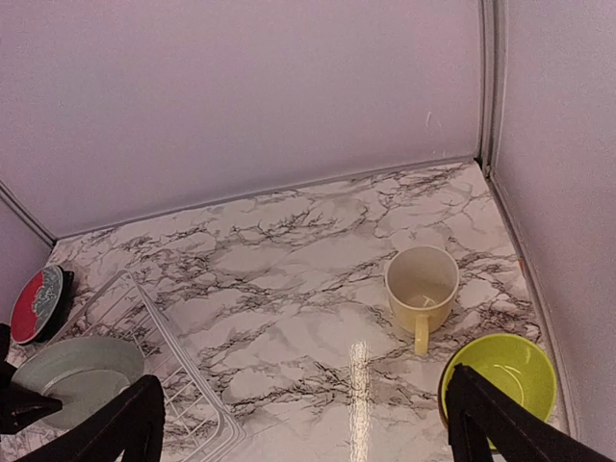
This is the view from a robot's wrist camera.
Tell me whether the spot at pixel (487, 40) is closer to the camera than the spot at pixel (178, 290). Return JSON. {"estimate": true}
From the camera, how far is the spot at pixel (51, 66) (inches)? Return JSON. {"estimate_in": 18}
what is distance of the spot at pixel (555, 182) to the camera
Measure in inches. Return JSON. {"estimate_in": 13}
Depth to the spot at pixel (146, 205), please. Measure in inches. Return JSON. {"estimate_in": 29}
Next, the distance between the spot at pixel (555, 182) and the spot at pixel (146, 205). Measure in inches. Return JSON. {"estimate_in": 31}
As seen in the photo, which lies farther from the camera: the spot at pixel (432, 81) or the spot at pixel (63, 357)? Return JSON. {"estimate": "spot at pixel (432, 81)"}
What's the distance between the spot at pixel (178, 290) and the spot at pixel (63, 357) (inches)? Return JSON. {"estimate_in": 11}
